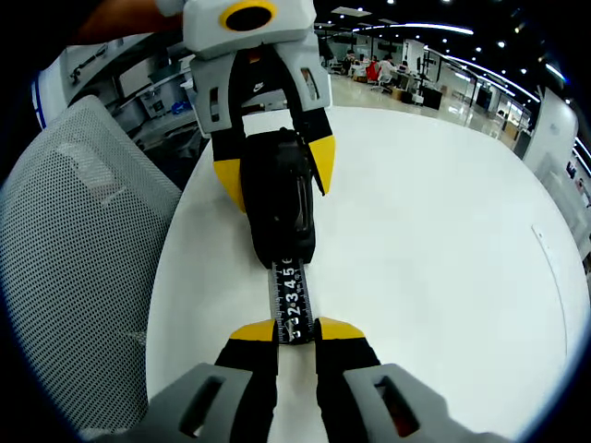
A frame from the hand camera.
Relative to the camera, point (233,282) sits at a depth of 0.145 metres.
Point (403,135) has a depth from the camera of 0.315 metres.
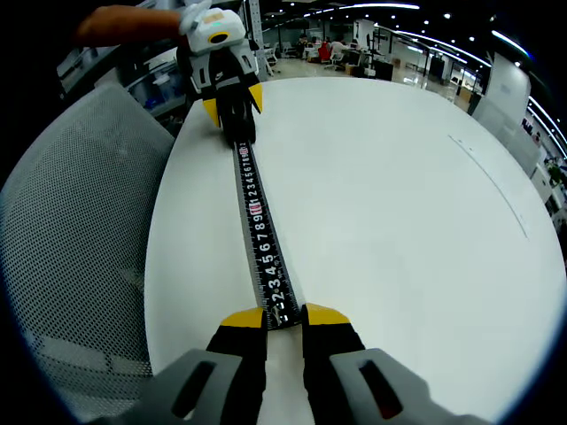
Relative to the camera, point (171,148) sits at a depth of 0.304 metres.
Point (380,328) has a depth from the camera of 0.110 metres.
